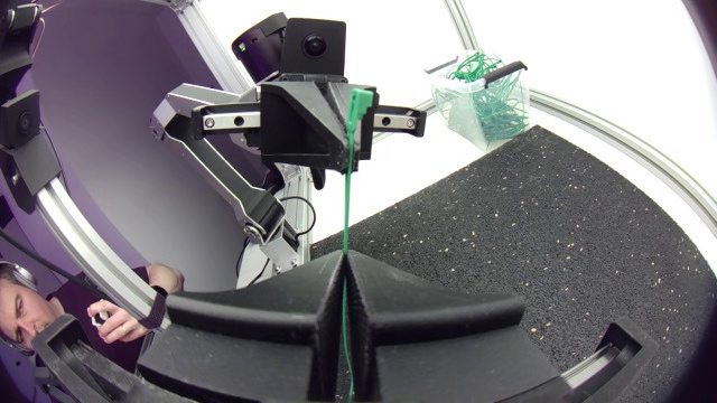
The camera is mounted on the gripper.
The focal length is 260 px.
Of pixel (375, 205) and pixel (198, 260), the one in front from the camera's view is pixel (375, 205).
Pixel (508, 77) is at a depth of 39.5 centimetres.
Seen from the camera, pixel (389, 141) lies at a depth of 76.9 centimetres.
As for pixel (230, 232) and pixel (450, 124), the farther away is pixel (230, 232).
